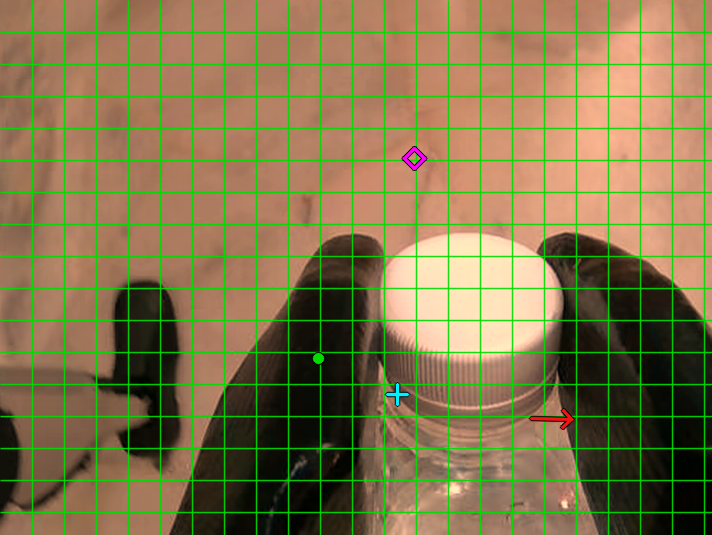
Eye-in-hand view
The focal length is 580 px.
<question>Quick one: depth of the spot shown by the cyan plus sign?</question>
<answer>8.6 centimeters</answer>
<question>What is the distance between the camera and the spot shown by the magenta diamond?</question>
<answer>68.7 centimeters</answer>
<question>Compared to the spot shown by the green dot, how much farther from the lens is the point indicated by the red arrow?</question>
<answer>2.1 centimeters</answer>
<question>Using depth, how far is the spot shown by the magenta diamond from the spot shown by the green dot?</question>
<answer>64.3 centimeters</answer>
